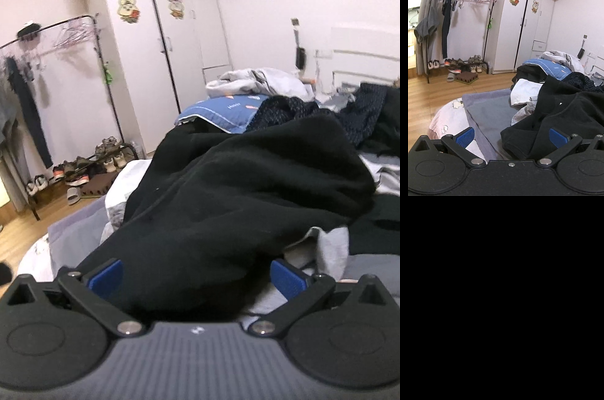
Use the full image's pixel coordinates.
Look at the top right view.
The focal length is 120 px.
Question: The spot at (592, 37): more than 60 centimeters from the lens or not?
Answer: yes

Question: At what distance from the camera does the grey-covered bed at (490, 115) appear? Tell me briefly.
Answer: From where the picture was taken, the grey-covered bed at (490, 115) is about 39.6 centimeters away.

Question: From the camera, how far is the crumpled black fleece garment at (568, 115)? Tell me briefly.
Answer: The crumpled black fleece garment at (568, 115) is at a depth of 28.1 centimeters.

